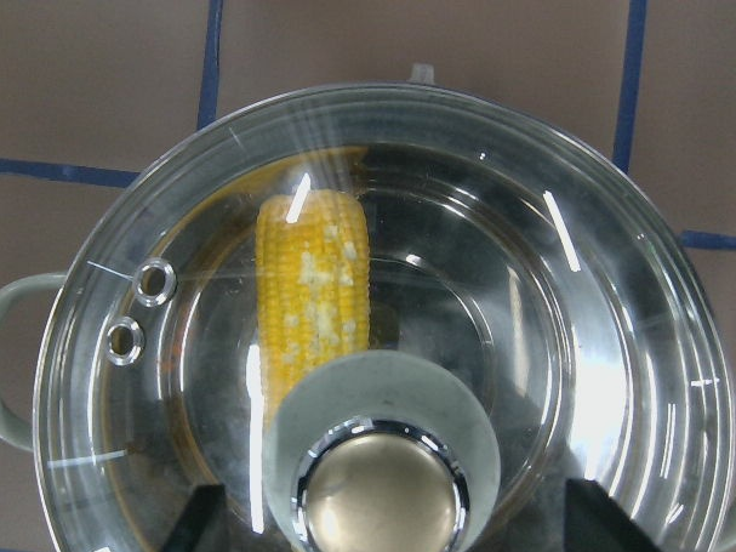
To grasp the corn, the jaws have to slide left.
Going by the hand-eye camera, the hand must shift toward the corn up.
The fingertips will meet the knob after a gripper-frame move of 0.4 centimeters to the left, 1.0 centimeters up and 1.5 centimeters back.
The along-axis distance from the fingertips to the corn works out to 7.5 centimeters.
